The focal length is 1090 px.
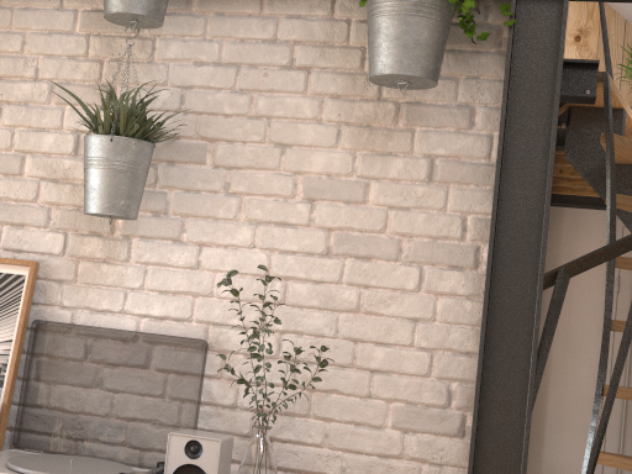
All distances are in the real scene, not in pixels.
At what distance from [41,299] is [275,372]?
2.32 ft

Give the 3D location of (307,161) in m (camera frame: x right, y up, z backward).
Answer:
(-0.02, 0.20, -2.93)

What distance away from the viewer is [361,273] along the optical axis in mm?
2875

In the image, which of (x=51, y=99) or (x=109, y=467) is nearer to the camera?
(x=109, y=467)

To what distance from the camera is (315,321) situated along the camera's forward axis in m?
2.89

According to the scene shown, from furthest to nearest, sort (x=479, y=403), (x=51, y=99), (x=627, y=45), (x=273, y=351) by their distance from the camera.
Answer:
(x=627, y=45)
(x=51, y=99)
(x=273, y=351)
(x=479, y=403)

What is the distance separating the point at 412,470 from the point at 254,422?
42 cm

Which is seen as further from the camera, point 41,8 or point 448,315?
point 41,8

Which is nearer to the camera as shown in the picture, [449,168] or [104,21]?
[449,168]

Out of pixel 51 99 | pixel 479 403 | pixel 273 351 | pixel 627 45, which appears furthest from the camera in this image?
pixel 627 45

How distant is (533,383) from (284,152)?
2.90 ft

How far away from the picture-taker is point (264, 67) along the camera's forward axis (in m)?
2.98

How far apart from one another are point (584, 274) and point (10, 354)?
5.13 metres

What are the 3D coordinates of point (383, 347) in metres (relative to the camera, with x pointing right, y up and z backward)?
(0.17, -0.29, -2.85)

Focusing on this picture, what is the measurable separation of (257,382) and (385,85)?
32.1 inches

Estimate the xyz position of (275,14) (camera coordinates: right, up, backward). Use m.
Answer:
(-0.11, 0.61, -2.99)

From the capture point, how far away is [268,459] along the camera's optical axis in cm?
271

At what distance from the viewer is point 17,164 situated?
122 inches

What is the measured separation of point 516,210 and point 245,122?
2.50 ft

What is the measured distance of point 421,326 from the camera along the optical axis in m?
2.83

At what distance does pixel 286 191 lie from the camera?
2.93 metres

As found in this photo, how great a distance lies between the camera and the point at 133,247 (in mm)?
3007

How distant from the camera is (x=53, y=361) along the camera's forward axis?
3003 millimetres
